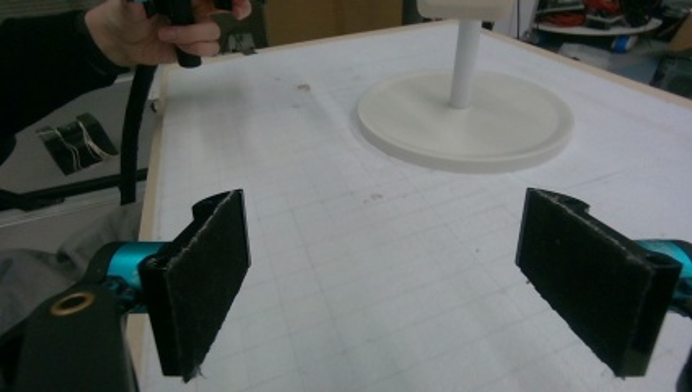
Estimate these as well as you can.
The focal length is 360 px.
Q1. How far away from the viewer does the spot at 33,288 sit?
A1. Roughly 308mm.

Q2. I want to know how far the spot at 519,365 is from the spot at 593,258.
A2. Estimated: 118mm.

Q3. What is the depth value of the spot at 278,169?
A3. Roughly 309mm from the viewpoint.

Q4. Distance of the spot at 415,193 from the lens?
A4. The depth is 271mm.

